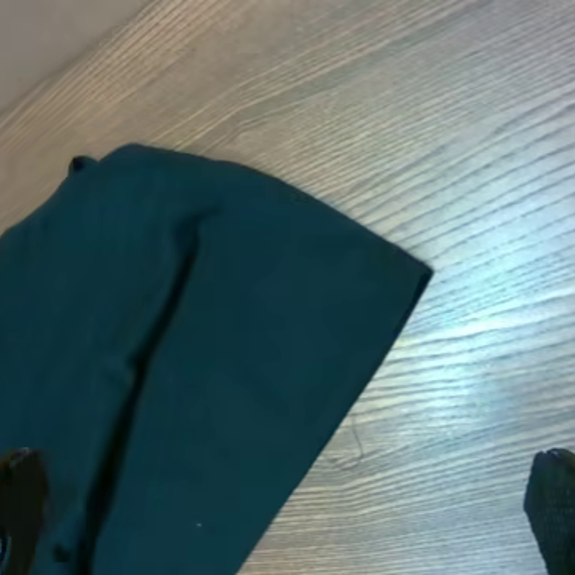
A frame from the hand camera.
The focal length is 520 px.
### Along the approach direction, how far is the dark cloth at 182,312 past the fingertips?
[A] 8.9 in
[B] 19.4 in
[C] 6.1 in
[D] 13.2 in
[D]

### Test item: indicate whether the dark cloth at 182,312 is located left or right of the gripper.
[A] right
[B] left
[B]

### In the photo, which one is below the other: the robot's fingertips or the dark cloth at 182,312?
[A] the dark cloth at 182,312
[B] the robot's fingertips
[B]

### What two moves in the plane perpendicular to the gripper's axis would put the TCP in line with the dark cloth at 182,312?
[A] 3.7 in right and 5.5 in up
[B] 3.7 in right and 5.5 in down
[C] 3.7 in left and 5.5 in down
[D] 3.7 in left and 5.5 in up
[C]

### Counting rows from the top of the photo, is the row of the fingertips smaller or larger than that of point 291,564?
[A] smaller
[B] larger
[A]

